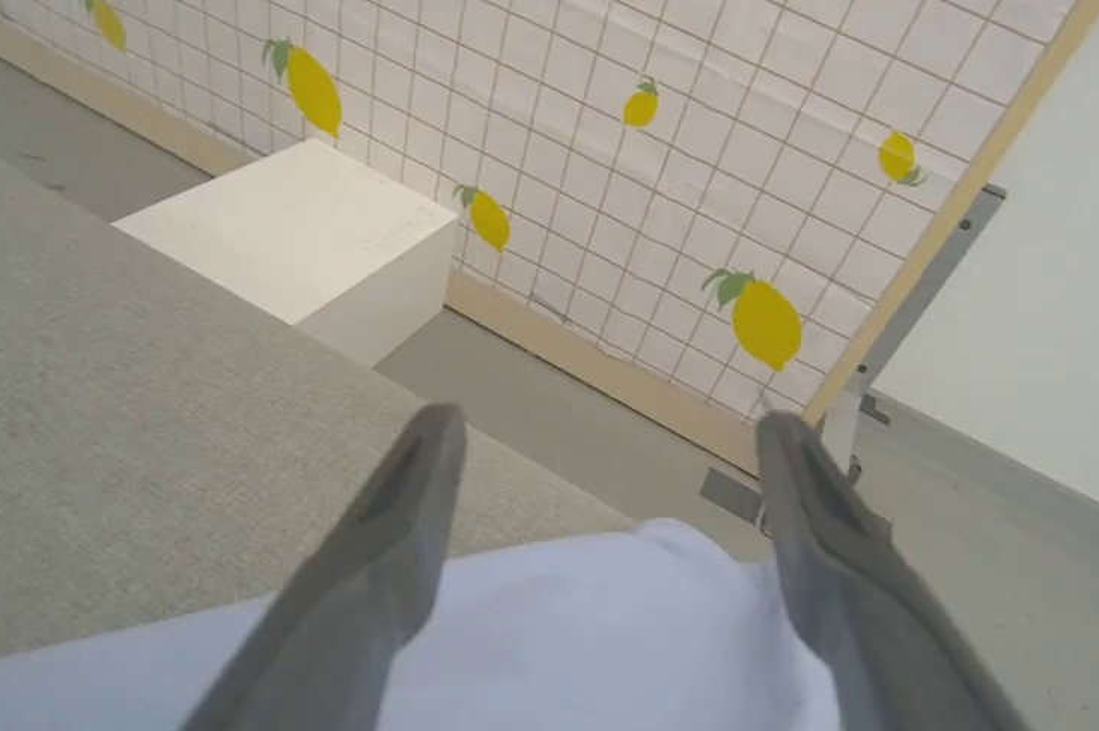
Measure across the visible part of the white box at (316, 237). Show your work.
Physical size ≈ 29.1 cm
Edge pixels: (212, 180), (441, 306)
Size in the image = √((441 − 212)² + (306 − 180)²) = 261 px
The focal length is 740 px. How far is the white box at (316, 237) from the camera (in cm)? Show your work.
Depth = focal length × physical size ÷ size in the image = 740 × 29.1 ÷ 261 = 82.5 cm
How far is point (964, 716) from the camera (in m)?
0.063
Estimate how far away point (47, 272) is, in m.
0.356
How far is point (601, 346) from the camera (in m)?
0.902
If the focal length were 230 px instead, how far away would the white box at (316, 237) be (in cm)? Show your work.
Depth = focal length × physical size ÷ size in the image = 230 × 29.1 ÷ 261 = 25.6 cm
